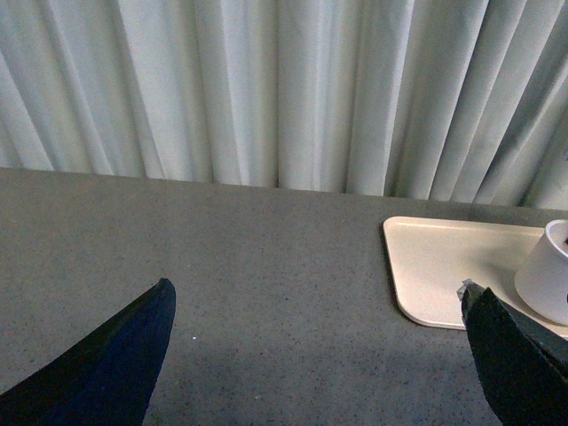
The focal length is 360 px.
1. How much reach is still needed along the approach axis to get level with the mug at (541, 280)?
8.3 in
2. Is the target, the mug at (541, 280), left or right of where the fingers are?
right
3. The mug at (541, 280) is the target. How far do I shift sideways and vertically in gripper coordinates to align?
right 10.4 in, down 6.8 in
